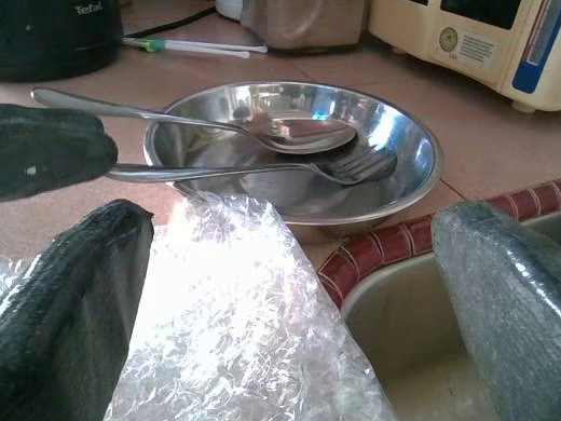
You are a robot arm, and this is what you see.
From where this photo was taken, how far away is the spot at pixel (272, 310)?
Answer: 13.5 cm
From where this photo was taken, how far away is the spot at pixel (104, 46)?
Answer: 38.2 cm
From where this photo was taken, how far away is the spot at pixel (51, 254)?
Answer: 6.9 cm
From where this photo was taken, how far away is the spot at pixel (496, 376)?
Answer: 7.6 cm
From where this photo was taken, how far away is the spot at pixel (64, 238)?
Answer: 7.5 cm
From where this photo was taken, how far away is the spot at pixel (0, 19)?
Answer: 33.3 cm
